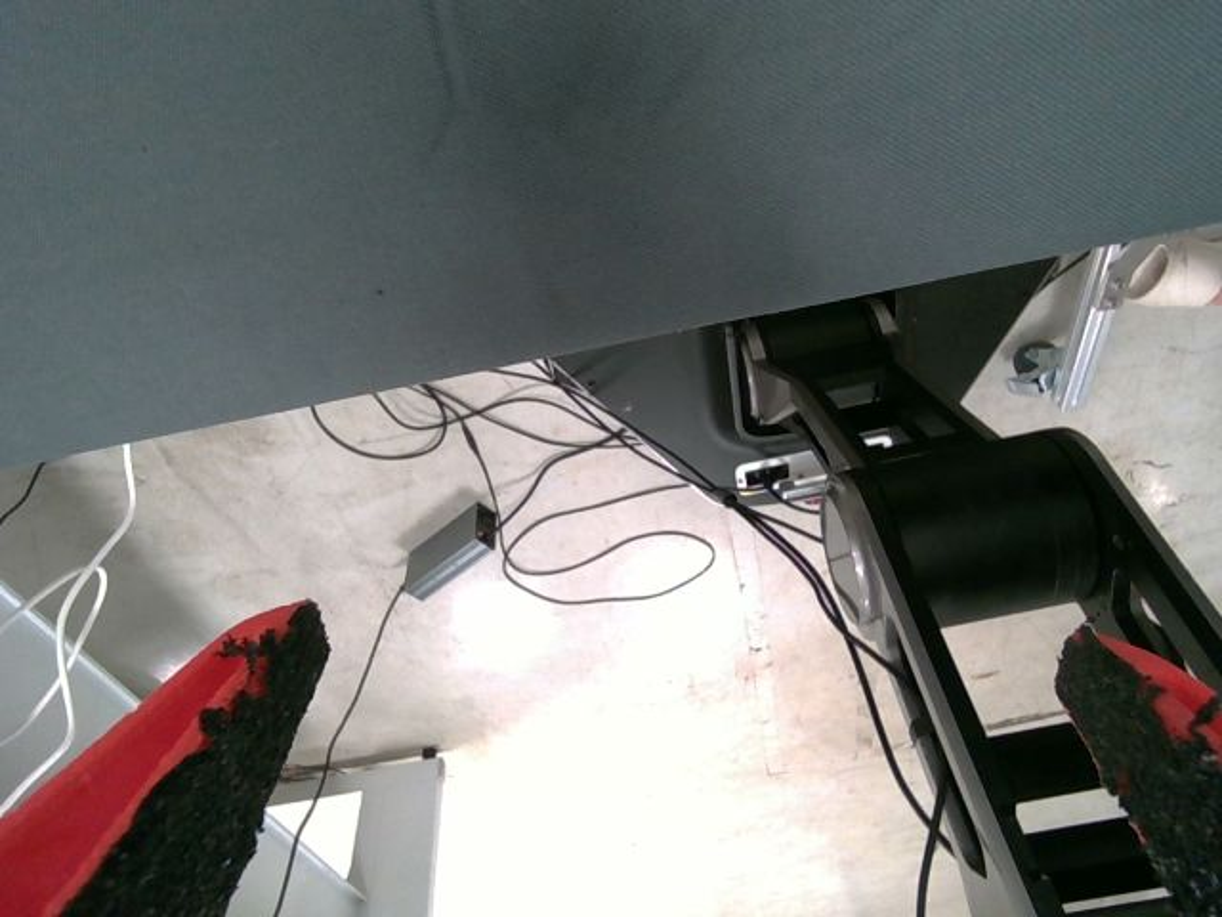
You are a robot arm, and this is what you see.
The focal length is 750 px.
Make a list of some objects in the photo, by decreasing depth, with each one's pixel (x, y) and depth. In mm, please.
- gray power adapter: [468, 537], 1342 mm
- metal profile bar: [1102, 287], 1110 mm
- gray fabric panel: [210, 213], 167 mm

